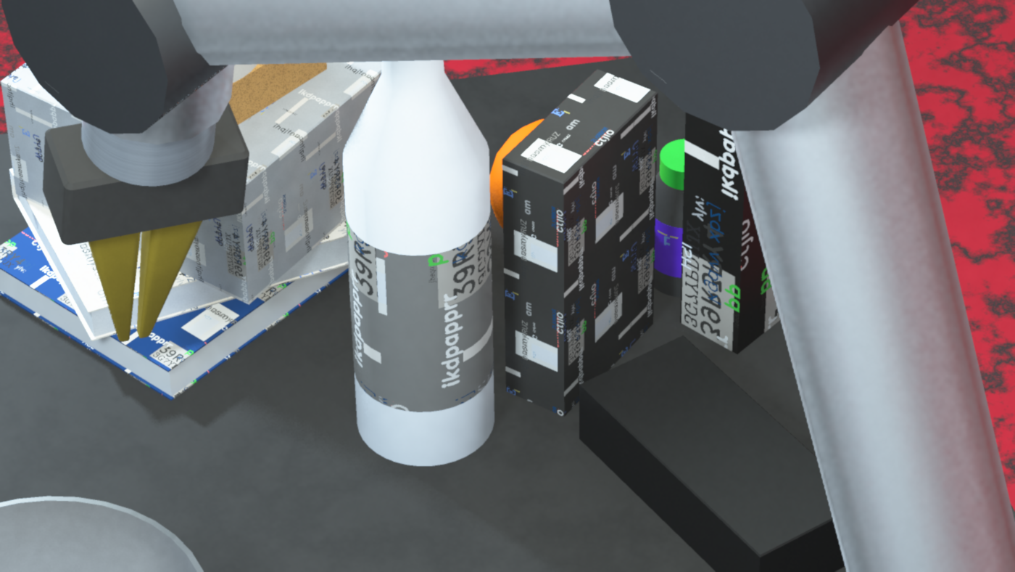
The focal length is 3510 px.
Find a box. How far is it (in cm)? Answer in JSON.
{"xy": [579, 239], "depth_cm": 187.2}
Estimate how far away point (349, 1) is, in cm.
153.9
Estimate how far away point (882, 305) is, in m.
1.469
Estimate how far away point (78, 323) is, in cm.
198.3
